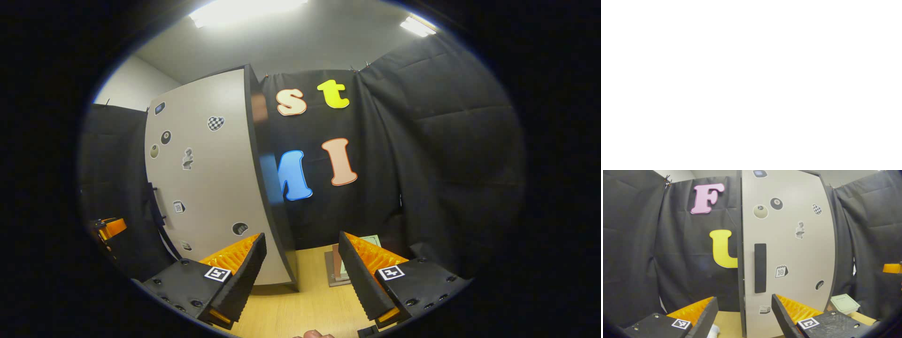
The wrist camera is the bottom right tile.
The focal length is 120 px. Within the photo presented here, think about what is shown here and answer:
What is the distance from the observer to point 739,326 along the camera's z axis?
0.651 meters

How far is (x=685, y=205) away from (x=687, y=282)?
2.424ft

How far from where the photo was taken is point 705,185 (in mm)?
809

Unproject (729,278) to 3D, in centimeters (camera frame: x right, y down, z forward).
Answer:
(-16.1, 21.1, 81.7)

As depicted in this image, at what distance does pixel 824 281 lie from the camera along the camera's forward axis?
1.318 ft

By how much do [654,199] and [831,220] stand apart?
1.300 m

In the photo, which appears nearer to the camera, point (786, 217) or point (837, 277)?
point (786, 217)

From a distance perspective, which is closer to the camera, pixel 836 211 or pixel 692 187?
pixel 692 187

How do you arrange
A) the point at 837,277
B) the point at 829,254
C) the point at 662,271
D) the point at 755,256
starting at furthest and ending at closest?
the point at 837,277 → the point at 662,271 → the point at 829,254 → the point at 755,256

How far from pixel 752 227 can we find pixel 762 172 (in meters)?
0.271

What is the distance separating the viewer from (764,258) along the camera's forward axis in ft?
1.159

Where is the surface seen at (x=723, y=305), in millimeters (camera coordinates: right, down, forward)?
(-221, 483, 836)

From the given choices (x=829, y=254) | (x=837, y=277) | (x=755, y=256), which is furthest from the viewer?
(x=837, y=277)

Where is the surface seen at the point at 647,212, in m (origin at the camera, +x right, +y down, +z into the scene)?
(-0.852, -0.344, 0.599)

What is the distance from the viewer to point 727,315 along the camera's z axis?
790 mm

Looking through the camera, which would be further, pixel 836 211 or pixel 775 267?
pixel 836 211

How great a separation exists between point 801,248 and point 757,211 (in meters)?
0.209

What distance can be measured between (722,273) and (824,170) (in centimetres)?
278.8

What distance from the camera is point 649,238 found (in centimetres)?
64.5

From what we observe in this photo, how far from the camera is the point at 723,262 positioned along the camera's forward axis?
2.635 ft

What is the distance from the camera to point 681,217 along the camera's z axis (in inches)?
30.88

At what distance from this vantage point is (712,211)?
0.823 meters

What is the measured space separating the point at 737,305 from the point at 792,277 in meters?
0.649
